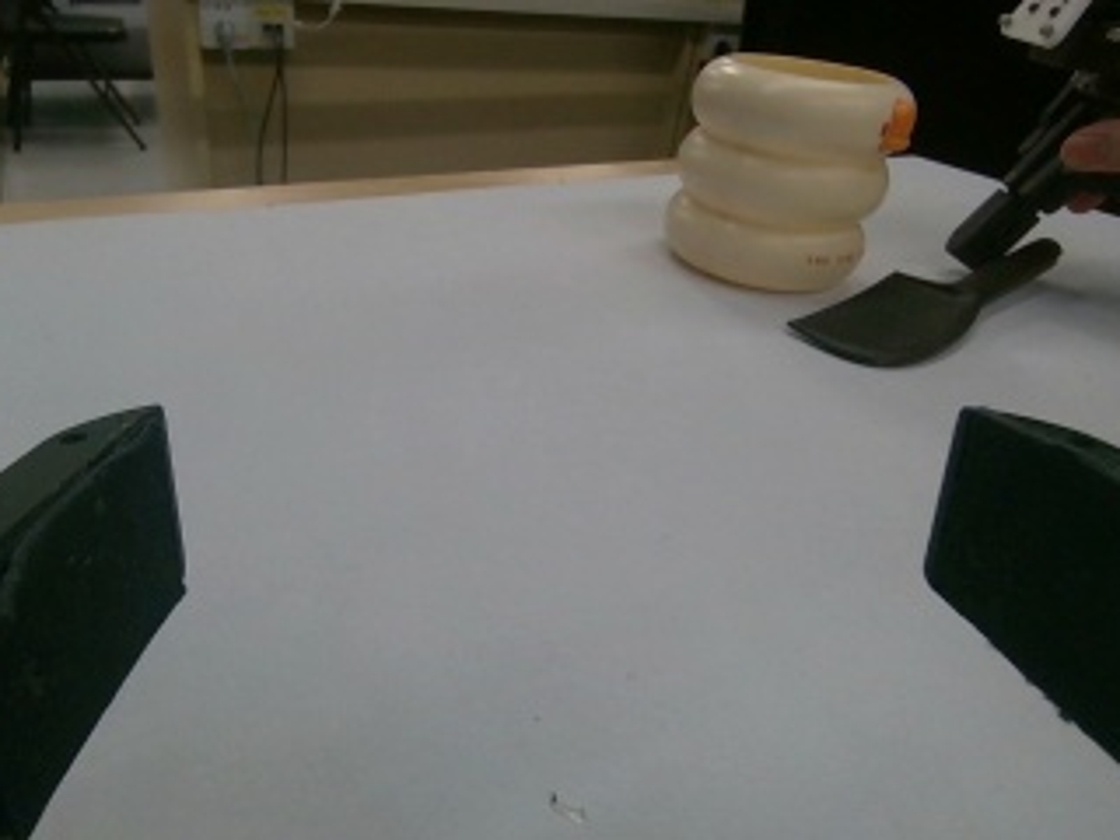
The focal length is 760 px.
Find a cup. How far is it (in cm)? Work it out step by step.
Pixel: (803, 120)
Edges: (680, 149), (882, 194)
Apparent span = sqrt((882 - 680)**2 + (194 - 149)**2) = 207 px
Real span ~ 9.8 cm
Depth = focal length * real span / apparent span = 760 * 9.8 / 207 = 36.0 cm
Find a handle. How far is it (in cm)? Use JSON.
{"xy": [1006, 271], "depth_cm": 40.5}
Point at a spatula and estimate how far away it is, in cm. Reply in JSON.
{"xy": [908, 316], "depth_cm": 35.8}
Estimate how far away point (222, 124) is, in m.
1.498
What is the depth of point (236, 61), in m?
1.446
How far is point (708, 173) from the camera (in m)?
0.375
